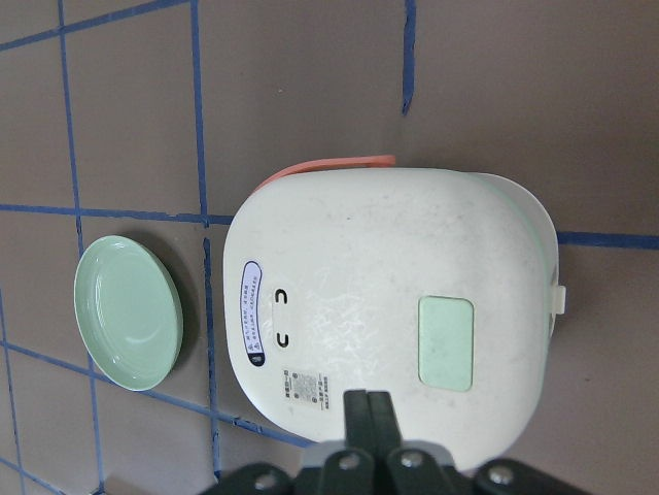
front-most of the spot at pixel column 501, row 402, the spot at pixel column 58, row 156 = spot at pixel column 501, row 402
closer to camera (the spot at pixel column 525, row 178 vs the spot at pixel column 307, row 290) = spot at pixel column 307, row 290
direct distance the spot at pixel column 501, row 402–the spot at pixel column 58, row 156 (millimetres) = 673
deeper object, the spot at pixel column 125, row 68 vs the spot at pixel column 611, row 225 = spot at pixel column 125, row 68
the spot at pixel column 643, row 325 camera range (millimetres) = 345
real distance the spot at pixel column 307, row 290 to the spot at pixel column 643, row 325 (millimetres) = 256
